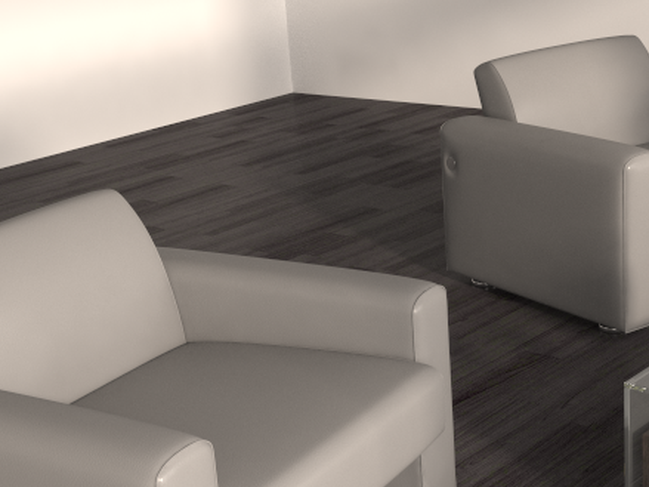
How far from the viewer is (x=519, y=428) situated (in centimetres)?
320

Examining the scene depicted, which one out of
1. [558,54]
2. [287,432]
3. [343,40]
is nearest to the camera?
[287,432]

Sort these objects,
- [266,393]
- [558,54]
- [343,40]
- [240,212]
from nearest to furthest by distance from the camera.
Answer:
1. [266,393]
2. [558,54]
3. [240,212]
4. [343,40]

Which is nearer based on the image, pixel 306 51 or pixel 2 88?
pixel 2 88

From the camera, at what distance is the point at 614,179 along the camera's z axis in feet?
11.7

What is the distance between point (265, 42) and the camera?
25.6 ft

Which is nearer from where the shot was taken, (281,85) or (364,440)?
(364,440)

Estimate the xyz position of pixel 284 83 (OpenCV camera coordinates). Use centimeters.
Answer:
(-24, -97, 798)

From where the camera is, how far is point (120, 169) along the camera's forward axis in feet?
20.8

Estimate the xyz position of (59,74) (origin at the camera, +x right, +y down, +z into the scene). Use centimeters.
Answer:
(-136, -86, 676)

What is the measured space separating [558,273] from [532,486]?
1.06 meters

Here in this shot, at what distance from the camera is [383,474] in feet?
7.72

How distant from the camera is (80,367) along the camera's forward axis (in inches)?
103

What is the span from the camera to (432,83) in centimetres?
729

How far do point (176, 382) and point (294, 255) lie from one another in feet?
7.17

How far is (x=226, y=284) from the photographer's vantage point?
2.80 metres

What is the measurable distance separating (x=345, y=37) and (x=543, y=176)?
3998 mm

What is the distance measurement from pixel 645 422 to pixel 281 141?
425 centimetres

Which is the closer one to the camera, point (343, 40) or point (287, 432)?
point (287, 432)

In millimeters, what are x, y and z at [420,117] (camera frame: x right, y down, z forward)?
(512, -667, 6993)

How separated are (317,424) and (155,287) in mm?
671

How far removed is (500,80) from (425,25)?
316cm

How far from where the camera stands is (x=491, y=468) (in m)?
3.00
